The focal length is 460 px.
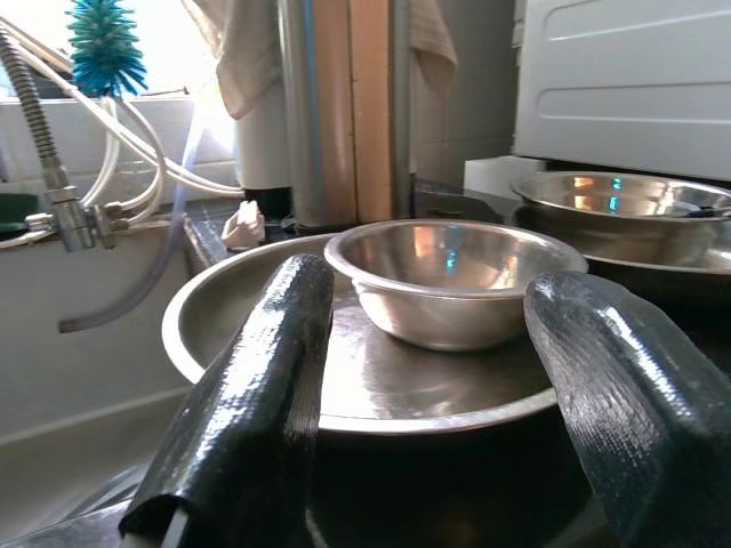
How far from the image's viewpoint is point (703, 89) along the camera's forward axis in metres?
0.40

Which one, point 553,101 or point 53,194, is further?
point 553,101

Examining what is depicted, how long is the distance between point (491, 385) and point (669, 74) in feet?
1.31

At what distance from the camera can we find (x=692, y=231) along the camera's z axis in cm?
27.3

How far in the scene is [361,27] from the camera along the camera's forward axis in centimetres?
37.1

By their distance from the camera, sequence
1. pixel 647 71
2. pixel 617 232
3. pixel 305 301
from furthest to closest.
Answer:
1. pixel 647 71
2. pixel 617 232
3. pixel 305 301

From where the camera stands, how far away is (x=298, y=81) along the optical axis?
1.263 feet

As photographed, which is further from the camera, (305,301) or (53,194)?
(53,194)

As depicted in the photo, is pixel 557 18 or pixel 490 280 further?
pixel 557 18

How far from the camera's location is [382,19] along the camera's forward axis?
373 millimetres

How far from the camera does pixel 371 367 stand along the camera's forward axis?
20.9 centimetres

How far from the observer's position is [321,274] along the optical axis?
93 mm

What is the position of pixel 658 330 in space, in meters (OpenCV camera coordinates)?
(0.044, 0.009, 0.068)

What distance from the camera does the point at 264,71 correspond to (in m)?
0.45

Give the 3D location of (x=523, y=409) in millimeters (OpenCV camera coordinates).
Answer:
(46, 41, 132)

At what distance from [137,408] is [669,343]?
637 mm

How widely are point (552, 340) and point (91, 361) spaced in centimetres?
59.1

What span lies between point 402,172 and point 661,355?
37.6 cm

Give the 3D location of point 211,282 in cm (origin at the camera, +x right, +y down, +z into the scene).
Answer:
(-8.3, 0.8, 24.4)

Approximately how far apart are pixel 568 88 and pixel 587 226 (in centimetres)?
31.4

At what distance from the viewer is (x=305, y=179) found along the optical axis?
1.345ft

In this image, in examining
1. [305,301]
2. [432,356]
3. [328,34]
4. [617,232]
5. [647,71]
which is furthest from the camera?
[647,71]

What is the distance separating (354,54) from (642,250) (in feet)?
0.86
